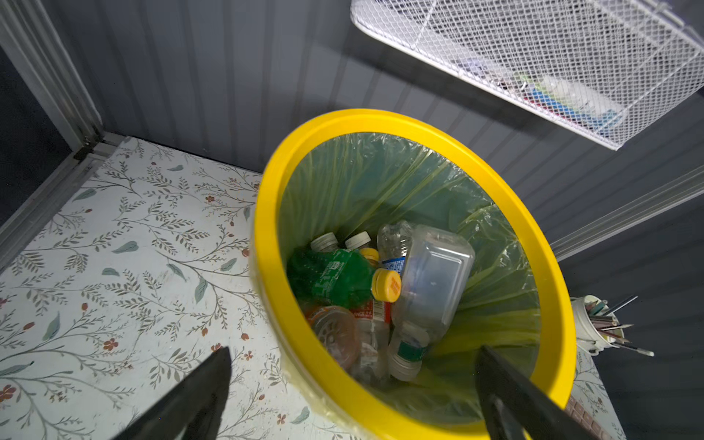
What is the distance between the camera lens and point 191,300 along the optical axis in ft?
1.249

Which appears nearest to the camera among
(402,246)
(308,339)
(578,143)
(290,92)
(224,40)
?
(308,339)

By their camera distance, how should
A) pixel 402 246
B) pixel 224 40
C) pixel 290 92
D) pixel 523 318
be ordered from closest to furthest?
pixel 523 318, pixel 402 246, pixel 224 40, pixel 290 92

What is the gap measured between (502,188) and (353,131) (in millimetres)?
174

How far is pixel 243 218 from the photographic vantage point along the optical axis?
47.9cm

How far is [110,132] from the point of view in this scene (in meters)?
0.505

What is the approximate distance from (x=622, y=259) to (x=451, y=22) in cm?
74.2

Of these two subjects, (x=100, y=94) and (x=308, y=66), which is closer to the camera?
(x=308, y=66)

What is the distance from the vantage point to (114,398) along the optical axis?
0.301 m

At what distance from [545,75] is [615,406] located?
2.351ft

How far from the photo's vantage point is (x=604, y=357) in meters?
0.597

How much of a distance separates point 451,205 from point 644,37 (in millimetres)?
248

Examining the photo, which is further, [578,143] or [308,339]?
[578,143]

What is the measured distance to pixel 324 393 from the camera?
0.121 m

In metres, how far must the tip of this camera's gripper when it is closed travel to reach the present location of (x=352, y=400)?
0.044

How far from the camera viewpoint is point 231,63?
395 millimetres

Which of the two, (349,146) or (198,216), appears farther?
(198,216)

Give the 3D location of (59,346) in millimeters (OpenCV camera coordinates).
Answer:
(-366, 147, 309)

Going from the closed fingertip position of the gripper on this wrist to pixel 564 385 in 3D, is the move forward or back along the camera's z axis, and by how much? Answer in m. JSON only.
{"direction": "forward", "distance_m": 0.077}

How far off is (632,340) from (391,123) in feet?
2.520

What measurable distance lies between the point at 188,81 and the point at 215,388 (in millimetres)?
490

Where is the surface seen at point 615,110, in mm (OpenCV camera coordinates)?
(336, -132, 315)

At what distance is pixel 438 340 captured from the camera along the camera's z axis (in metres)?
0.281

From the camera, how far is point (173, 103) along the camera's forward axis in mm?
450

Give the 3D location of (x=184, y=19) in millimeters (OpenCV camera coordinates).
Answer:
(-239, -268, 352)

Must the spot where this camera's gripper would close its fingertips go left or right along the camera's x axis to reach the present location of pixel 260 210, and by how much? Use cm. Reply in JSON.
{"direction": "left", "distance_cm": 5.7}

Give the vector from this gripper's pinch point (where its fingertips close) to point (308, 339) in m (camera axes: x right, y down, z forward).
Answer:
(-0.022, 0.008, 0.036)
